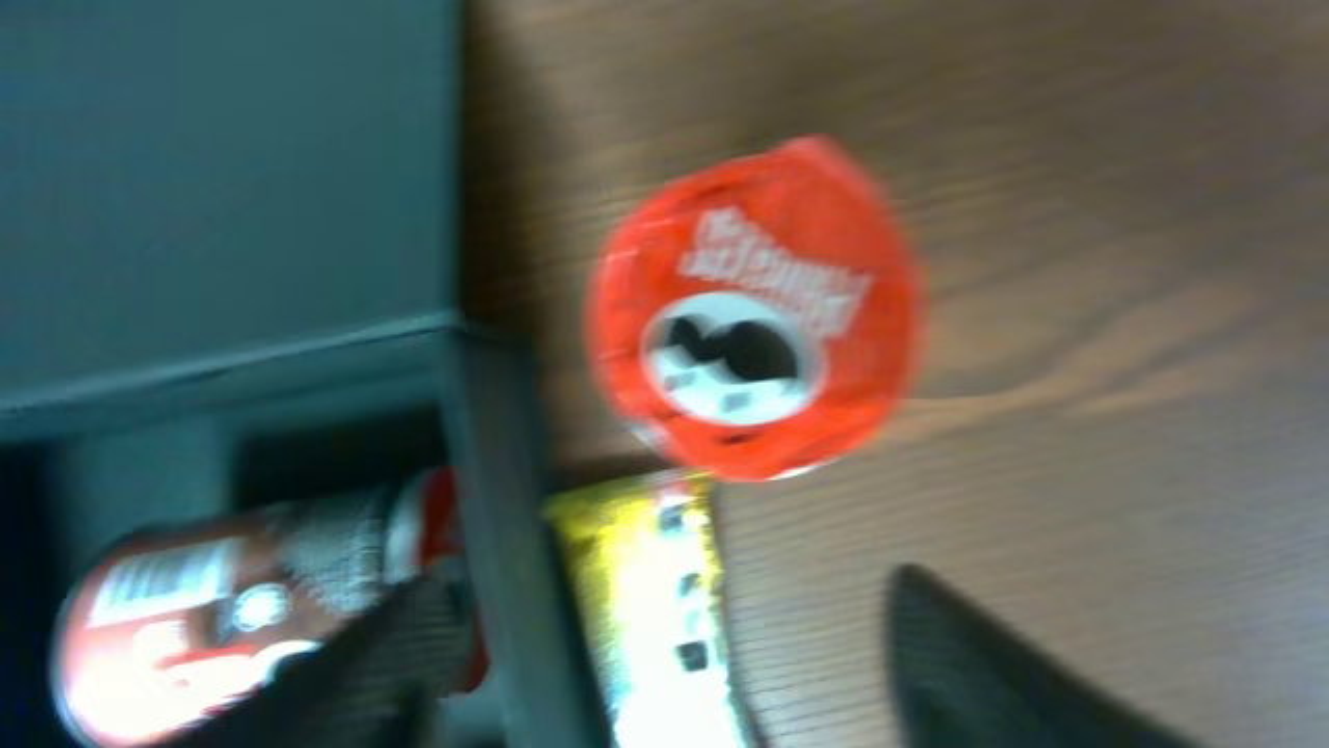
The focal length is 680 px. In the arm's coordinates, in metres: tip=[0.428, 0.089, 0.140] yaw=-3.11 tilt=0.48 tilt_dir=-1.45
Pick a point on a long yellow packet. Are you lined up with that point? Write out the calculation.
Long yellow packet: pixel (634, 528)
Spot straight below the gripper: (678, 495)
Gap right in the image ≈ -0.014 m
Gap up in the image ≈ -0.011 m
Image right, in the arm's axes = (cos(yaw), sin(yaw)) = (cos(-3.11), sin(-3.11)) = (-1.000, -0.032)
Image up, in the arm's axes = (-sin(yaw), cos(yaw)) = (0.032, -1.000)
Move = gap right * image right + gap up * image up = -0.014 * (-1.000, -0.032) + (-0.011) * (0.032, -1.000) = (0.014, 0.011) m
Target = tip + move = (0.428, 0.089) + (0.014, 0.011) = (0.442, 0.100) m
Distance to move = sqrt(0.014^2 + 0.011^2) = 0.018 m
Lined up (within 0.02 m)? 0.018 < 0.02, so yes
